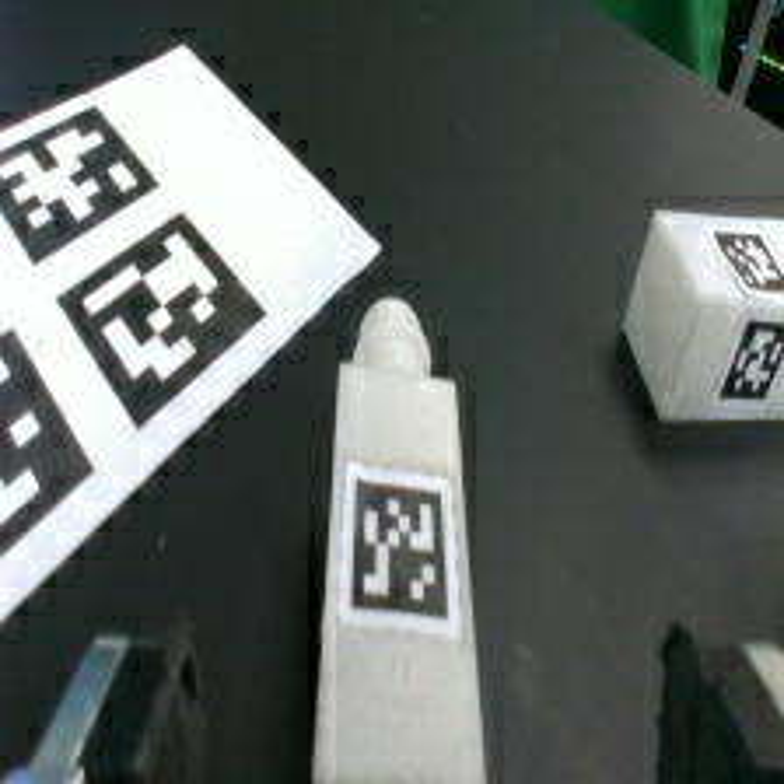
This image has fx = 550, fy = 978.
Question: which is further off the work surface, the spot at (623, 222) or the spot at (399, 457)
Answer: The spot at (399, 457).

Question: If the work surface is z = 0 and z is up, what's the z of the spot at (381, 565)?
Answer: 0.030 m.

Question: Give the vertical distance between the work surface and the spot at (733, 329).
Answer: 0.023 m.

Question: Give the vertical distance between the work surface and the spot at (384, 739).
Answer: 0.030 m.

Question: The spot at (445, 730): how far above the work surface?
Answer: 0.030 m.

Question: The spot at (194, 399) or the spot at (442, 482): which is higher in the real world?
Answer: The spot at (442, 482).

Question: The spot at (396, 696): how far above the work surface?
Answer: 0.030 m.

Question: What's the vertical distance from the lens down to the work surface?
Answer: 0.120 m.

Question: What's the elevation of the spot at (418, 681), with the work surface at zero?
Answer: 0.030 m.

